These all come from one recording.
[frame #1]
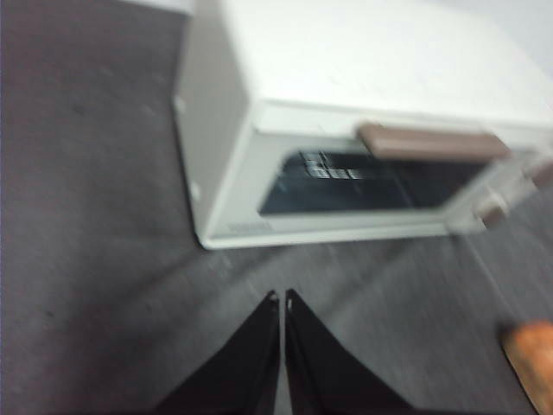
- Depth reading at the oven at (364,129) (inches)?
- approximately 10.8 inches
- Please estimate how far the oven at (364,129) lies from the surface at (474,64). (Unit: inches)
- approximately 7.1 inches
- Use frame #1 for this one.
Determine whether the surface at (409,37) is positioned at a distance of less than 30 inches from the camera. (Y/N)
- Y
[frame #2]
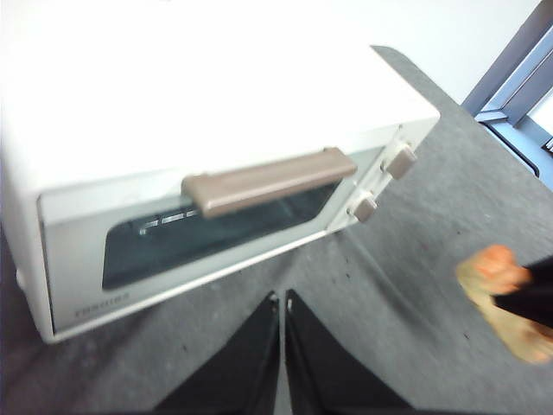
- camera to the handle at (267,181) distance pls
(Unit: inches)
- approximately 10.1 inches
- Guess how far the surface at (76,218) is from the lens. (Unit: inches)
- approximately 8.4 inches
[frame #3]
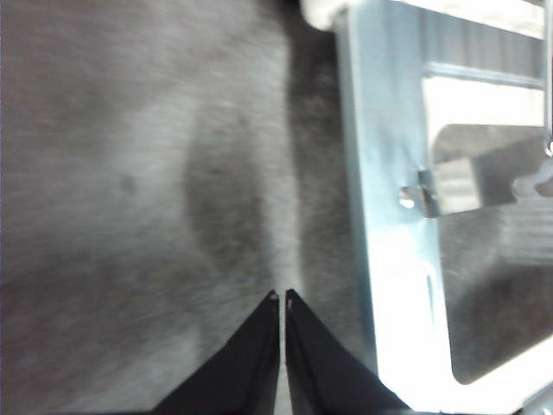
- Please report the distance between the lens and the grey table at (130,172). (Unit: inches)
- approximately 4.6 inches
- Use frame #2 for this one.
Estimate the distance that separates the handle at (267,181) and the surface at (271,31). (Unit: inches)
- approximately 7.7 inches
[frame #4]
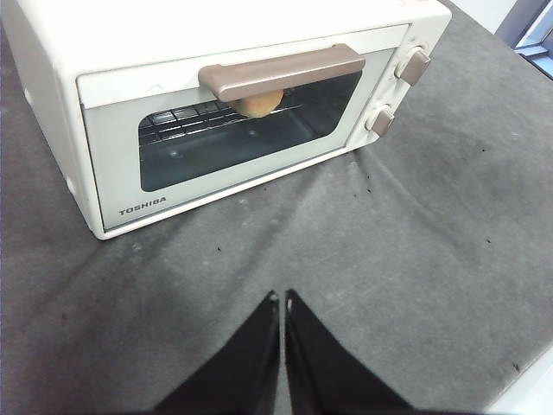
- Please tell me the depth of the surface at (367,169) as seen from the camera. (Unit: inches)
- approximately 21.0 inches
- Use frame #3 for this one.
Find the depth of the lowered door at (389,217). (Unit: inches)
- approximately 4.7 inches
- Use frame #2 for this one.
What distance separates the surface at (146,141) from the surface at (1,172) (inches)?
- approximately 3.1 inches
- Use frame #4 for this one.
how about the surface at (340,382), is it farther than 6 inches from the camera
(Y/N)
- N
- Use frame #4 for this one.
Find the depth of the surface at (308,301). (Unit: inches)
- approximately 15.4 inches
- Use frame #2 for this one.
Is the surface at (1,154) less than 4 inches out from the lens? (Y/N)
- N
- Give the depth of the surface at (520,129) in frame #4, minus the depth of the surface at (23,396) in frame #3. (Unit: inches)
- 23.8 inches
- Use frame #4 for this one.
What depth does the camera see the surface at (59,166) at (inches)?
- approximately 14.8 inches
